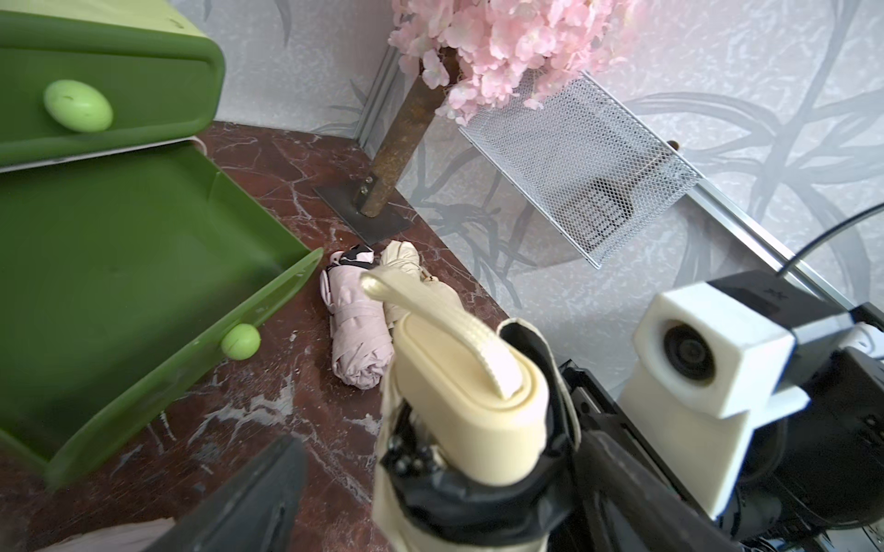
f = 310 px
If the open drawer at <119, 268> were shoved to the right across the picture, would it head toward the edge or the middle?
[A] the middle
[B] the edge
A
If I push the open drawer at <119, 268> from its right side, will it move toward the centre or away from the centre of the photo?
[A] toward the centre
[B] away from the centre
B
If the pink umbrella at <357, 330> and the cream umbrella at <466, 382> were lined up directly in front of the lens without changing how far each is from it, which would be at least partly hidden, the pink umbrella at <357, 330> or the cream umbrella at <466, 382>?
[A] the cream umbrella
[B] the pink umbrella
B
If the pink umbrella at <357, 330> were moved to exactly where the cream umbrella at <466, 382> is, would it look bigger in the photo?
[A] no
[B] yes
B
